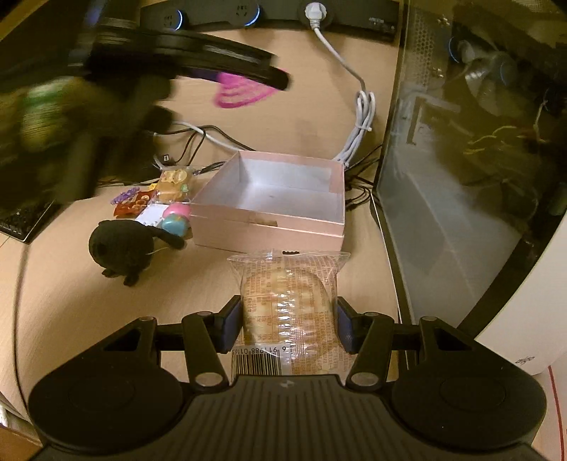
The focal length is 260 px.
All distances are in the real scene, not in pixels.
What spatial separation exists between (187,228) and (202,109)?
0.26 meters

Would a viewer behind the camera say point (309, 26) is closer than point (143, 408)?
No

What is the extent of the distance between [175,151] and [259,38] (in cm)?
29.2

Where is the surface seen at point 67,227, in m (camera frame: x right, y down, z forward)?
(-0.398, -0.034, 0.372)

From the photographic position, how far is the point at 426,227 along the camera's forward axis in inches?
9.12

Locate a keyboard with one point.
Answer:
(21, 219)

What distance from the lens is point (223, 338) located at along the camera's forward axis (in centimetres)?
9.5

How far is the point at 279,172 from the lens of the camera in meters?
0.45

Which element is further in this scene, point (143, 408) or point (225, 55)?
point (225, 55)

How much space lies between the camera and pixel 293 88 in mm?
408

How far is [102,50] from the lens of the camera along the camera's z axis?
95 mm

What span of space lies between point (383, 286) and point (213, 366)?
289mm

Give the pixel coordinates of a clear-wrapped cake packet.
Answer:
[288, 312]

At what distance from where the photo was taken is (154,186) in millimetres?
458

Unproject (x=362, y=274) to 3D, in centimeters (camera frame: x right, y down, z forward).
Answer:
(10.1, 3.7, 32.8)

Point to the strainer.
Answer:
(241, 94)

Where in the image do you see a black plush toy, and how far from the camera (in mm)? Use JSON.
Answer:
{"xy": [122, 246], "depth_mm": 275}

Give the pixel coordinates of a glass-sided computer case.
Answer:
(461, 159)

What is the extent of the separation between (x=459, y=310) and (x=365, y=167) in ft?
1.21

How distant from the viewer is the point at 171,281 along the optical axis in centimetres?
30.4

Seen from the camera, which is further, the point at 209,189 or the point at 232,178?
the point at 232,178

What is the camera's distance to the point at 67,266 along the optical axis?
1.001 ft

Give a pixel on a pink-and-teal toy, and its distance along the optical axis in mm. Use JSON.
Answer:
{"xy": [175, 219], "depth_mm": 345}
